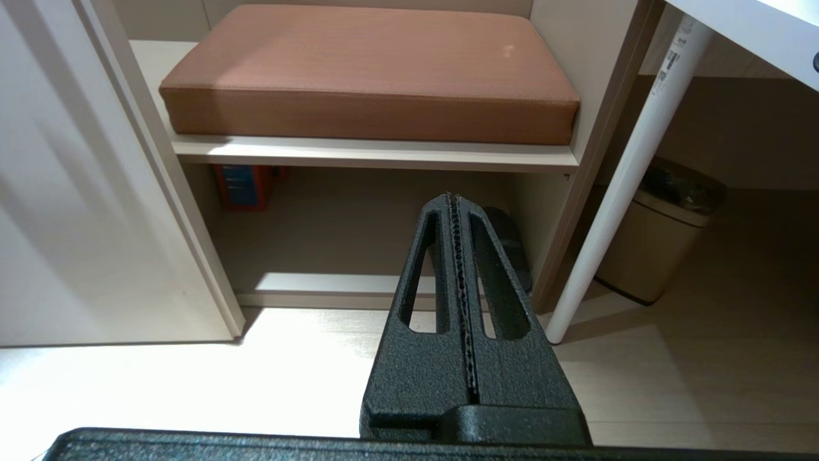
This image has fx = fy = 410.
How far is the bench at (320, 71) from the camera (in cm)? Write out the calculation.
Physical size ~ 68.3 cm
Opposite edges: (173, 67), (566, 79)
Apparent size = sqrt((566 - 173)**2 + (79 - 67)**2) = 393 px
Depth = focal length * physical size / apparent size = 410 * 68.3 / 393 = 71.3 cm
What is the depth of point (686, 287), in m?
1.065
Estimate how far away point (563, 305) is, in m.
0.829
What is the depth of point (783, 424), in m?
0.838
